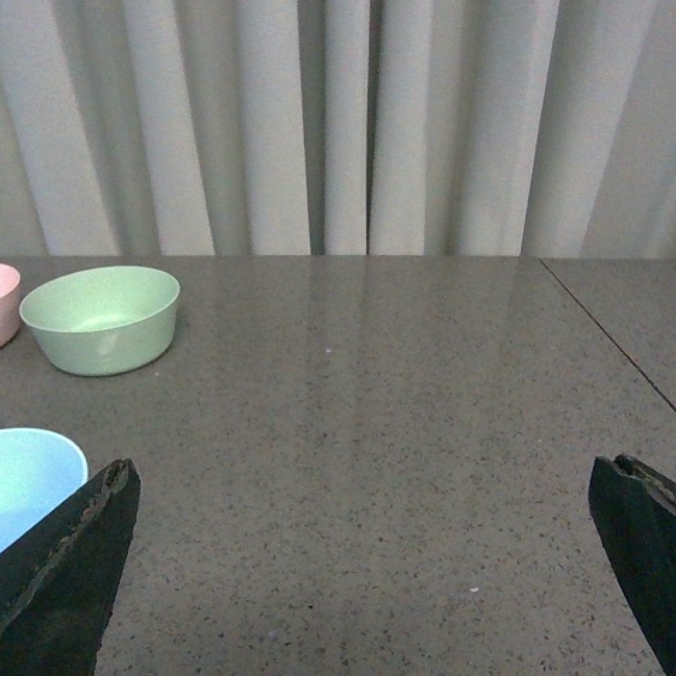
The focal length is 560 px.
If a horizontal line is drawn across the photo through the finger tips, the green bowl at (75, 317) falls above it.
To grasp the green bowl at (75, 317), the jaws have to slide left.
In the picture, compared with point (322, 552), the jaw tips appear higher.
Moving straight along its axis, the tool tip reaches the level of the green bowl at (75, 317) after 345 mm.
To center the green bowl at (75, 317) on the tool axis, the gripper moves 202 mm left and 147 mm down.
